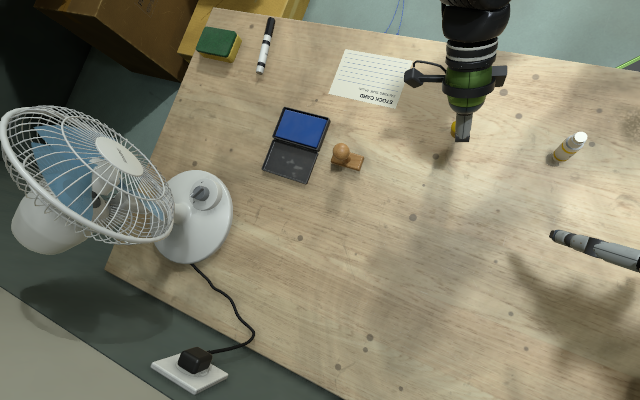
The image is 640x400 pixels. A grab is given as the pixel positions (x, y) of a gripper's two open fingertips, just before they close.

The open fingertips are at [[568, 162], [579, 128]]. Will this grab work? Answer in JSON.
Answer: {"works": true}

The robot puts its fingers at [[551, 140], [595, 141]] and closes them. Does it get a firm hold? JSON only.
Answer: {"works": true}

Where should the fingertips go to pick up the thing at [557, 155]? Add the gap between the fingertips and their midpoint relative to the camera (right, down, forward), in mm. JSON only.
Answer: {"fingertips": [[559, 135], [585, 154]], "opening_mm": 46, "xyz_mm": [386, -84, 550]}

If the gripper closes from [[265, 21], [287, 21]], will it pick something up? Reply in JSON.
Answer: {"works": false, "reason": "off_balance"}

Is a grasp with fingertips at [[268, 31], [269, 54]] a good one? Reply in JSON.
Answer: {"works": false, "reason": "too_narrow"}

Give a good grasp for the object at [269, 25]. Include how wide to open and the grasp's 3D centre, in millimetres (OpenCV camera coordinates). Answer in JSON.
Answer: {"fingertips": [[257, 47], [277, 43]], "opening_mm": 51, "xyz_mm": [-121, -356, 827]}

